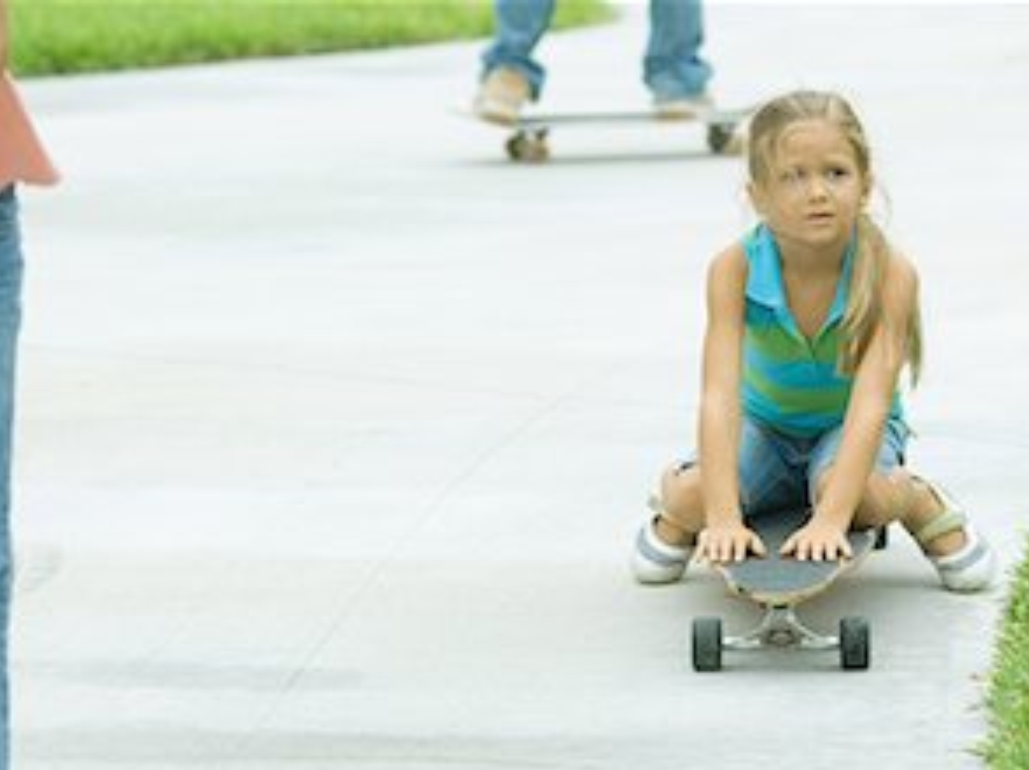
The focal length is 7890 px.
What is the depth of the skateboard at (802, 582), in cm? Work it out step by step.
Opposite edges: (690, 626), (871, 626)
True size ≈ 32.3 cm
Size in the image = 871 − 690 = 181 px
Depth = focal length × true size / size in the image = 7890 × 32.3 / 181 = 1408.0 cm
